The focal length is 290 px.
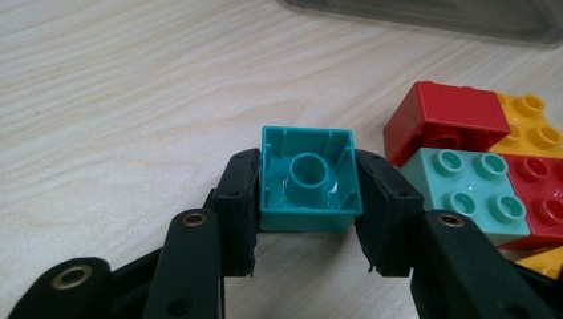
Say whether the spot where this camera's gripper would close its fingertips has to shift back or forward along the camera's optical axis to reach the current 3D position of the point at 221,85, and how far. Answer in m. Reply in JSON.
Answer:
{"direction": "forward", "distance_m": 0.026}

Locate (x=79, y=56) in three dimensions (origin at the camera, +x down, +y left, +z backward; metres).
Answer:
(-0.051, 0.100, -0.141)

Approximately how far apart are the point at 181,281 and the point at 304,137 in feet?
0.19

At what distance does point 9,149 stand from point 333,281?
0.13 m

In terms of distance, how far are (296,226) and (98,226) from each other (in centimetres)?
7.0

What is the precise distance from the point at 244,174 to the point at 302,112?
6.3 cm

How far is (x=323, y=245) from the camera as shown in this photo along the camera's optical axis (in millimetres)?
105

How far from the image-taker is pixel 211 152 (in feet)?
0.40

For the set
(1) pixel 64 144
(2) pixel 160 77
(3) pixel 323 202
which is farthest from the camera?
(2) pixel 160 77

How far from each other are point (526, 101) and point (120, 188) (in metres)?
0.17

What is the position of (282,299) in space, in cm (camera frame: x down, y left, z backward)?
(4.6, 0.0, -9.5)

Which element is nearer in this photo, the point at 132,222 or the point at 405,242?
the point at 405,242

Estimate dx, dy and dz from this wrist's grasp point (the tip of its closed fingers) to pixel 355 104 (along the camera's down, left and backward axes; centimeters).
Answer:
(-3.5, -2.7, -2.8)

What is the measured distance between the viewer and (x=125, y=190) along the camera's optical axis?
0.11 metres

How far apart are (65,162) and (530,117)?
19.0 centimetres

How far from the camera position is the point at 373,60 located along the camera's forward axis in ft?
0.52

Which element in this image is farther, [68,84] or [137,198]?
[68,84]

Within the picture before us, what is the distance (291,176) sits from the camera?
0.289ft

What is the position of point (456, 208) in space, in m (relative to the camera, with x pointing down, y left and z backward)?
(0.016, -0.057, -0.094)

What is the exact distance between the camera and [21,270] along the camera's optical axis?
92 millimetres

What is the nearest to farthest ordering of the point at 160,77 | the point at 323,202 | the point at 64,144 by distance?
the point at 323,202 < the point at 64,144 < the point at 160,77

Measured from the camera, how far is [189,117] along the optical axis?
128 millimetres

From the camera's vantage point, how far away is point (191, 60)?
0.15 m

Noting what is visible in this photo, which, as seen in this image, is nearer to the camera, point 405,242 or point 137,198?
point 405,242

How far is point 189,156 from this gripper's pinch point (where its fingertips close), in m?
0.05

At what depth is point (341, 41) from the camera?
16.5 centimetres

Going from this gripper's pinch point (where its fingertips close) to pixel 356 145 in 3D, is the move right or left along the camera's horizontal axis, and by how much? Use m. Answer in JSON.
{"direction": "right", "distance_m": 0.024}
